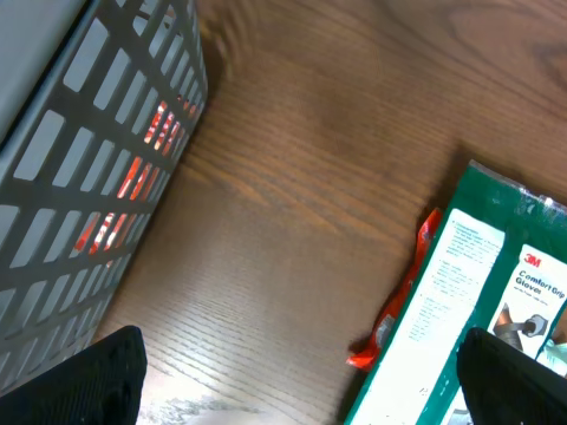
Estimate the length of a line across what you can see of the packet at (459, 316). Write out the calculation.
Actual span ≈ 12.4 cm
Opposite edges: (411, 293), (537, 354)
Span in the image = √((537 - 411)² + (354 - 293)²) = 140 px
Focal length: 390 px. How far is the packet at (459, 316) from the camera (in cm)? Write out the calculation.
Distance from the camera = focal length × actual span / span in the image = 390 × 12.4 / 140 = 34.5 cm
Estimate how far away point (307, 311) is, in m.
0.37
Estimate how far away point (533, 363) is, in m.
0.07
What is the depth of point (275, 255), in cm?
36.8
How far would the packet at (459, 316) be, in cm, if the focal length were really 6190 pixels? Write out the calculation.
Distance from the camera = focal length × actual span / span in the image = 6190 × 12.4 / 140 = 548.3 cm
